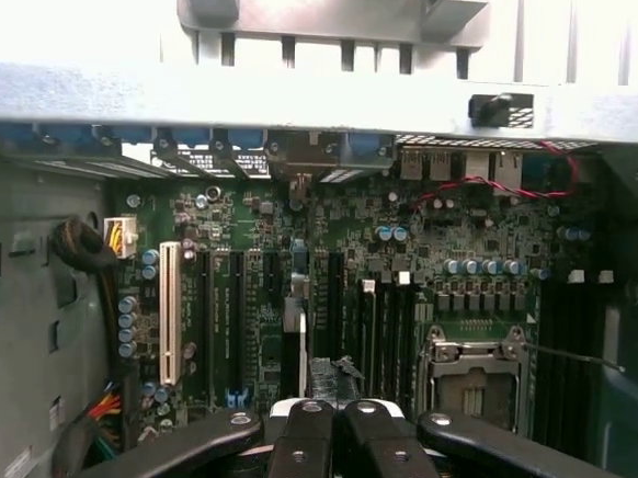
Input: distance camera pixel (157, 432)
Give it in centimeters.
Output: ~27.1 cm
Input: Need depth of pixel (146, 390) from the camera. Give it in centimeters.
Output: ~26.4 cm
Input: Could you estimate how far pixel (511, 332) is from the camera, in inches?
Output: ~11.4 in
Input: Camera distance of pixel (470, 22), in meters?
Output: ~0.291 m
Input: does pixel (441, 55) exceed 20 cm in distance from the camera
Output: Yes
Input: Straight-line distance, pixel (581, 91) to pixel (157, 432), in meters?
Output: ~0.285 m
